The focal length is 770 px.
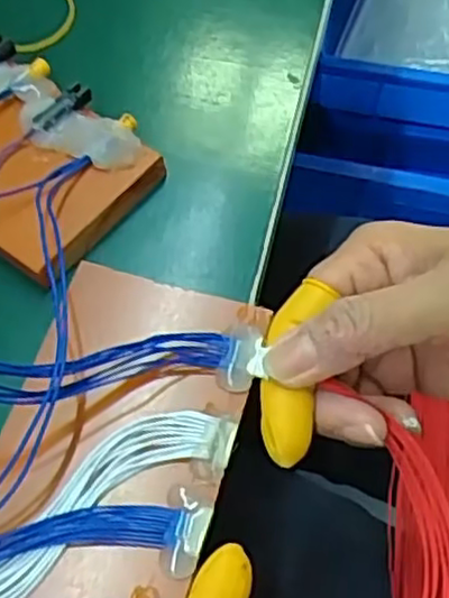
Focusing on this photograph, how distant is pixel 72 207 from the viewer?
0.30m

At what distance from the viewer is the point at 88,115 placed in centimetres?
31.8

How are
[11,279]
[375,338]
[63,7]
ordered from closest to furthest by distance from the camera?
1. [375,338]
2. [11,279]
3. [63,7]

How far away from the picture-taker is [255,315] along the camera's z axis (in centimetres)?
27.6

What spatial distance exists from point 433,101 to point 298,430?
522 millimetres

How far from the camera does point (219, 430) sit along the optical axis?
9.80 inches

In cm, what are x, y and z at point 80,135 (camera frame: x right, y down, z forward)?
(-5.7, -6.5, 31.1)

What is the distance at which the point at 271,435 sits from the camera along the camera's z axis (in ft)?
0.83

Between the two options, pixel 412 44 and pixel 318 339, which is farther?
pixel 412 44

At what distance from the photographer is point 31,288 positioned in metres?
0.30

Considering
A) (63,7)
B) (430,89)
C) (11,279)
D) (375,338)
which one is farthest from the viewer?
(430,89)

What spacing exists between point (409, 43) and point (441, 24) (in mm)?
39

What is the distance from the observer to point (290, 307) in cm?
27.3

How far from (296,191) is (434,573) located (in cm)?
48.8

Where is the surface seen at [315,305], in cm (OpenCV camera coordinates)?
(3.2, 0.2, 27.1)

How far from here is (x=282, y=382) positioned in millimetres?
256

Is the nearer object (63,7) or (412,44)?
(63,7)

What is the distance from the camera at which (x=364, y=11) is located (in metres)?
0.79

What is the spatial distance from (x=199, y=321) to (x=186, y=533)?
0.07 meters

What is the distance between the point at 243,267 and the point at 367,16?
57.0cm

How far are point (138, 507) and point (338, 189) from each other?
50.1cm

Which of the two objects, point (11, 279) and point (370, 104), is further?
point (370, 104)

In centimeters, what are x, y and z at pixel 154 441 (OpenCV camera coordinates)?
(-2.3, 4.6, 25.0)
